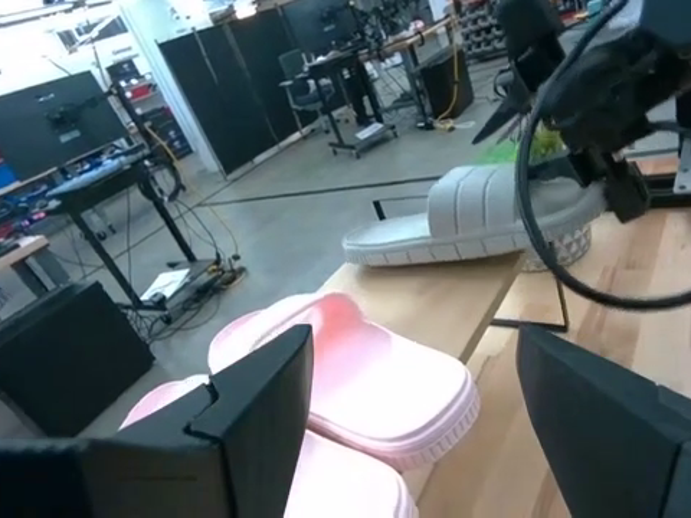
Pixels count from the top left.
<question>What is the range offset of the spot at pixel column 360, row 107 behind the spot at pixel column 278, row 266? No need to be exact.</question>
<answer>~171 cm</answer>
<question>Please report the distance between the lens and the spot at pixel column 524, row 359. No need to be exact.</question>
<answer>~10 cm</answer>
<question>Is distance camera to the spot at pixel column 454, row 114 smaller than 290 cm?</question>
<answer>no</answer>
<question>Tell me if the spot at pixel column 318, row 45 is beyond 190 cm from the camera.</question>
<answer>yes</answer>
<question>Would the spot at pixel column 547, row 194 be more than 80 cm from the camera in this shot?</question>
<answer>no</answer>
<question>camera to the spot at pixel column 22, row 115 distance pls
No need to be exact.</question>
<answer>~259 cm</answer>
